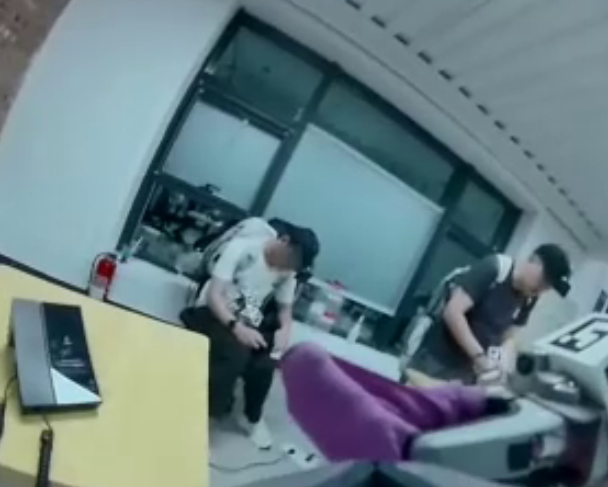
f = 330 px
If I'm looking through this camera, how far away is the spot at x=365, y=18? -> 2.36 meters
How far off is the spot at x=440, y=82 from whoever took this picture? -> 2.54 meters
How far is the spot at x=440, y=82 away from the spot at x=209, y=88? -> 1.82 meters
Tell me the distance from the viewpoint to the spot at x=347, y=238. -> 2.92 meters
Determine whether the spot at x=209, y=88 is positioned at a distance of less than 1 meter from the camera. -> no
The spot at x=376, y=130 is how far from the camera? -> 2.92 meters
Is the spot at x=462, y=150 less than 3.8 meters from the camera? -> yes
